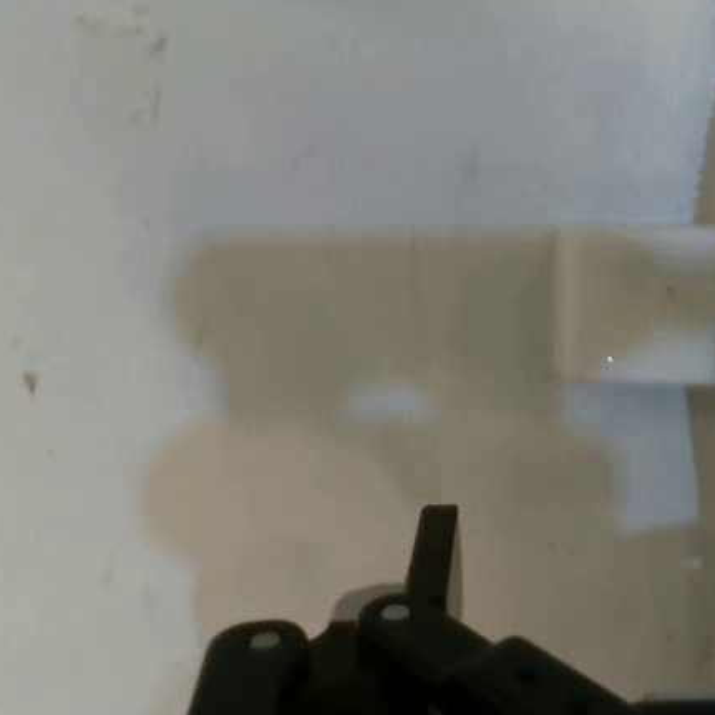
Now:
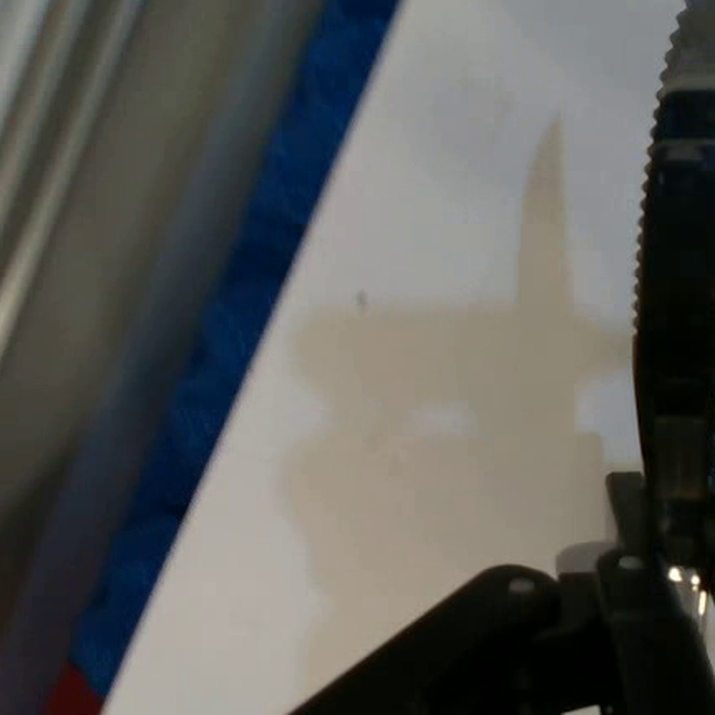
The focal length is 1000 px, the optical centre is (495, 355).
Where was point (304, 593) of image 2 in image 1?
out of view
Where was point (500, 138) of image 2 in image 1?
[175, 88]
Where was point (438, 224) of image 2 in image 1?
[122, 240]
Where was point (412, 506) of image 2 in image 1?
[203, 654]
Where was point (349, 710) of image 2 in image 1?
on the gripper
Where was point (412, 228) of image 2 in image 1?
[84, 254]
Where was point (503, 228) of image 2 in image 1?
[220, 222]
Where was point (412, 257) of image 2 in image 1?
[97, 299]
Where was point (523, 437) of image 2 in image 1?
[335, 516]
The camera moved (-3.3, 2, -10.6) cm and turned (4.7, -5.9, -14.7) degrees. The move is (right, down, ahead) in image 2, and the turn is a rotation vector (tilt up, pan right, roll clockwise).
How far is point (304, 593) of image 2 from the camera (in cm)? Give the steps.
In image 1: out of view, so can't triangulate
Depth by eye ~ 34.6 cm
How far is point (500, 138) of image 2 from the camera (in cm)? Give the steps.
In image 1: (175, 88)
Lens distortion: small
With the camera's turn undone = (175, 88) rotated by (-4.7, 5.9, 14.7) degrees = (353, 123)
Shift in x = 353 - 500 = -147 px
Pixels from centre = 353 - 495 = -142 px
Depth = (focal length * move right - pixels from centre * move ahead) / shift = (1000 * (-3.3) - (-142) * (-10.6)) / (-147) = (-3300 - 1505.2) / (-147) = -4805.2 / (-147) = 32.7 cm
